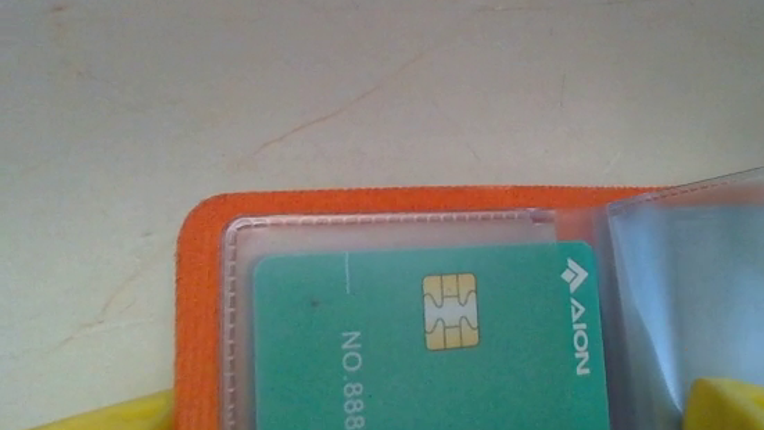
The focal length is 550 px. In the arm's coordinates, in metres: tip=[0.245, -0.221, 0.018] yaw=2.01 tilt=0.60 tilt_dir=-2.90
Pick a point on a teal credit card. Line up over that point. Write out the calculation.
Teal credit card: pixel (433, 393)
Spot straight below the gripper: (453, 408)
Gap right in the image ≈ -0.005 m
Gap up in the image ≈ 0.006 m
Image right, in the arm's axes = (cos(yaw), sin(yaw)) = (cos(2.01), sin(2.01)) = (-0.425, 0.905)
Image up, in the arm's axes = (-sin(yaw), cos(yaw)) = (-0.905, -0.425)
Move = gap right * image right + gap up * image up = -0.005 * (-0.425, 0.905) + 0.006 * (-0.905, -0.425) = (-0.003, -0.007) m
New position = tip + move = (0.245, -0.221) + (-0.003, -0.007) = (0.242, -0.228) m
Distance to move = sqrt((-0.003)^2 + (-0.007)^2) = 0.008 m
Lined up already (within 0.02 m)? 0.008 < 0.02, so yes
